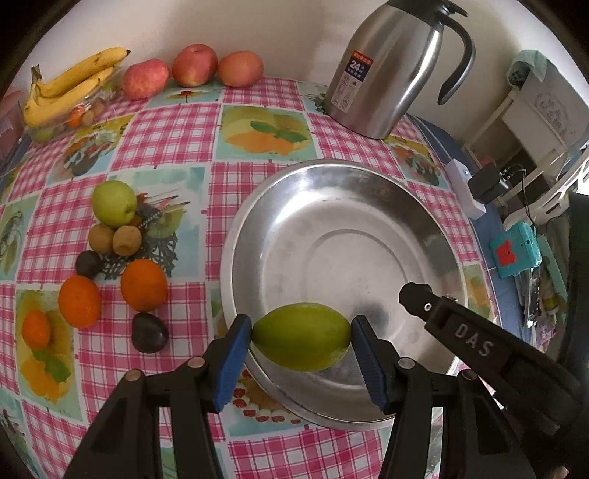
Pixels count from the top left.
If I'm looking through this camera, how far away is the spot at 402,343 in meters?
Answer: That's 0.184m.
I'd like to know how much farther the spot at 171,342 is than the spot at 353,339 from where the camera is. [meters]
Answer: It's 0.029m deeper.
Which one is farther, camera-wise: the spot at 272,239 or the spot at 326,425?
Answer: Looks like the spot at 272,239.
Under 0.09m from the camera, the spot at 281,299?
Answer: No.
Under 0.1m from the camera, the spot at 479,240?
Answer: No.
